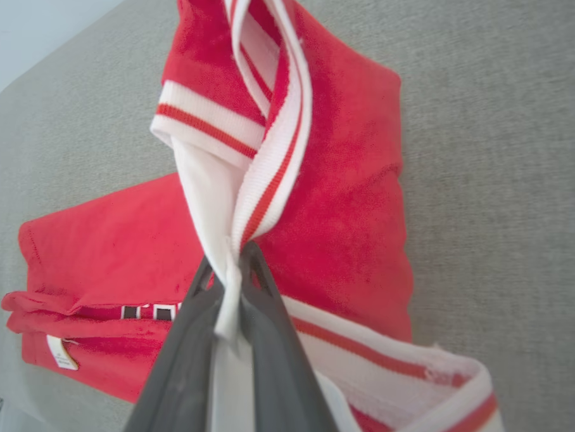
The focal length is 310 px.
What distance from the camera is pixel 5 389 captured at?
0.280 meters

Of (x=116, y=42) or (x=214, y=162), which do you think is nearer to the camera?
(x=214, y=162)

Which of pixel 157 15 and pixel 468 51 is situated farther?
pixel 157 15

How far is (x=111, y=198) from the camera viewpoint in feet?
0.716

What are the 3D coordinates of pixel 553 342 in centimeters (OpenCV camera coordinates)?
(9.6, 4.6, 12.2)

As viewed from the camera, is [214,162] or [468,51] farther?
[468,51]

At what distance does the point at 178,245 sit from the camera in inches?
7.17

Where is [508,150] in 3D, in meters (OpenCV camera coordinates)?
(0.088, -0.026, 0.135)

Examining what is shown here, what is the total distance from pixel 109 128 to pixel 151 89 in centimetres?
5.1

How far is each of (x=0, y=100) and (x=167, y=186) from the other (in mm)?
460

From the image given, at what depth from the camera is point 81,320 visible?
0.677 feet

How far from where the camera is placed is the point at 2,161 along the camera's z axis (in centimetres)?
34.4

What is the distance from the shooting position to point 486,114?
0.141 metres

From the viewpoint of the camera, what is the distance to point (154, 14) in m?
0.263

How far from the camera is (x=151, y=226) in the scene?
19.3 cm

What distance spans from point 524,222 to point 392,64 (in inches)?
3.59

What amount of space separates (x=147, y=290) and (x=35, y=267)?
0.152m
